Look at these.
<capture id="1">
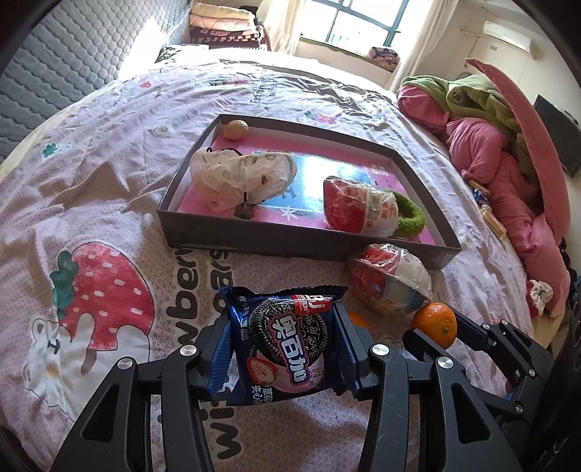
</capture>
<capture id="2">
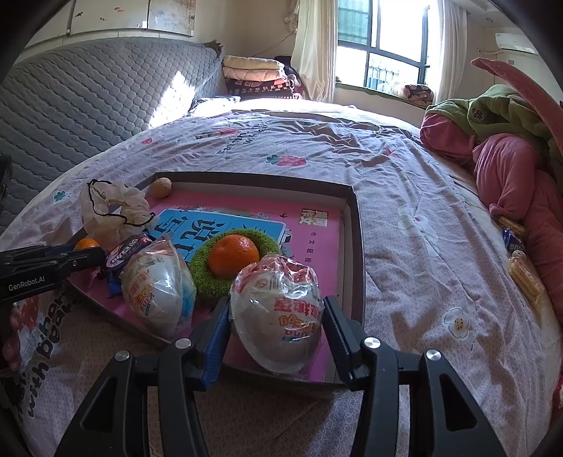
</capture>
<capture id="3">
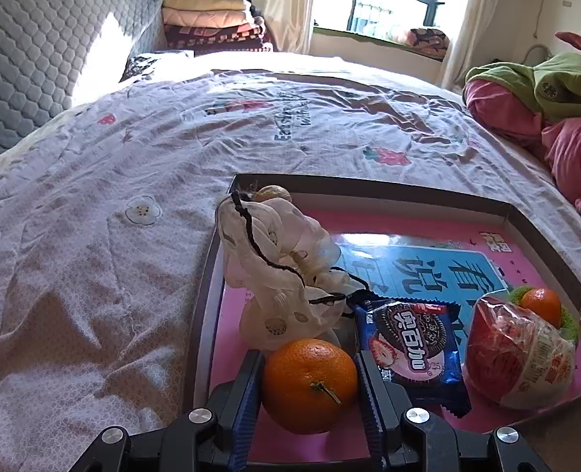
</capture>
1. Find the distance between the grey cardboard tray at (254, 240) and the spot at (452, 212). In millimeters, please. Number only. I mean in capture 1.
366
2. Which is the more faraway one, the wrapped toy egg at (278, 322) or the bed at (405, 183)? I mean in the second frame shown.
bed
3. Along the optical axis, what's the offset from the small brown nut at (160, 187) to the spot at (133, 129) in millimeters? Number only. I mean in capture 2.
425
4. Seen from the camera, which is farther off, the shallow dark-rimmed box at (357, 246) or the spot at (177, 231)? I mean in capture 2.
spot at (177, 231)
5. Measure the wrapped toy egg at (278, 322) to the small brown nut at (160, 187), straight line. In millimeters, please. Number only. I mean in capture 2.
281
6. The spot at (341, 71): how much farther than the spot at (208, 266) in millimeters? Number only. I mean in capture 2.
2137
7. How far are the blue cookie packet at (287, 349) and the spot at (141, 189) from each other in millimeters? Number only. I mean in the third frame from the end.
219
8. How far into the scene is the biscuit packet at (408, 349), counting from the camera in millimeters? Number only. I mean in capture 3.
130
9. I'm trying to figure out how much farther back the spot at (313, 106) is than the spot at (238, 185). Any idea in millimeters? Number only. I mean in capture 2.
791
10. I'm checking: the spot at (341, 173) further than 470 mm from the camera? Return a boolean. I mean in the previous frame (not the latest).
false
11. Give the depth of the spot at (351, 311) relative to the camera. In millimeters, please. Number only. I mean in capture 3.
155
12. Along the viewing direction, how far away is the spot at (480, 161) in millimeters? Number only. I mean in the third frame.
456
